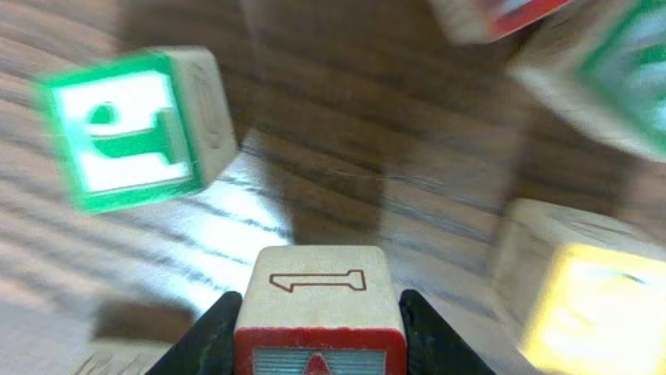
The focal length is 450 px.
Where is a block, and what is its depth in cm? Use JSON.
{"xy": [138, 116], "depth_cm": 9.1}
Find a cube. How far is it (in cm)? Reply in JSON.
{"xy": [604, 302], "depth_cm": 9.5}
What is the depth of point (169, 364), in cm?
6.3
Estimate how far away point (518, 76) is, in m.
0.114
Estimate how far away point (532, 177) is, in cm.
12.0
